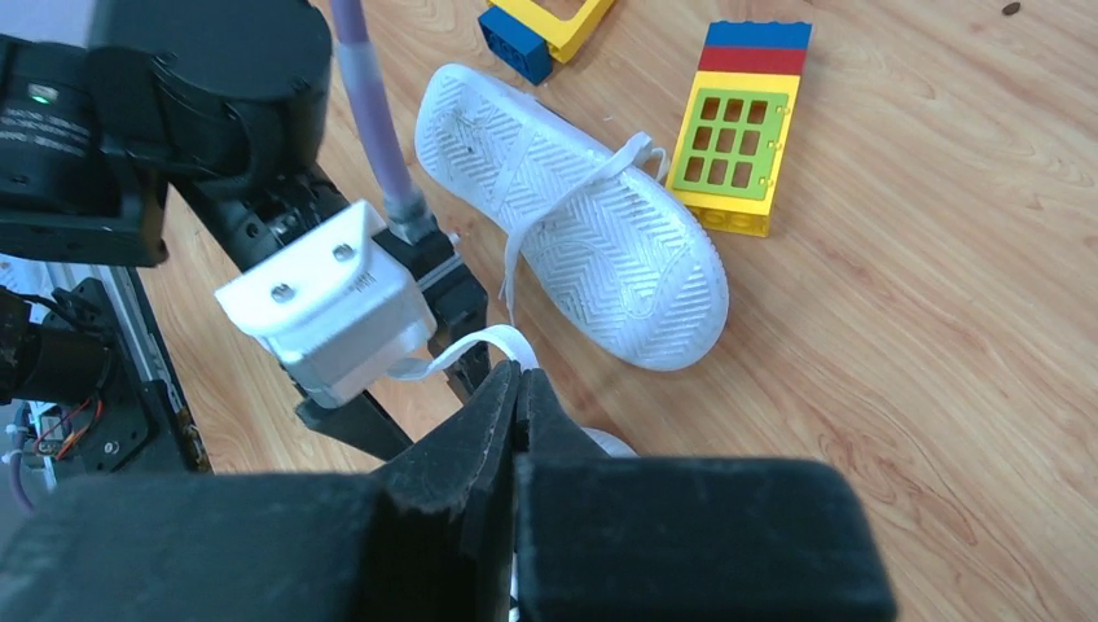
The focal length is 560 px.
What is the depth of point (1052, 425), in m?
0.277
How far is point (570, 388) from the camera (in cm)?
36.2
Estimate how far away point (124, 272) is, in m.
0.541
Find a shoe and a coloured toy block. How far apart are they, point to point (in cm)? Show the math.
Shoe: at (611, 242), depth ≈ 31.4 cm
Coloured toy block: at (733, 132), depth ≈ 34.3 cm
Difference across the image ≈ 10.7 cm
Depth difference = 34.3 - 31.4 = 2.9 cm
Distance = √(difference across the image² + depth difference²) = √(10.7² + 2.9²) = 11.1 cm
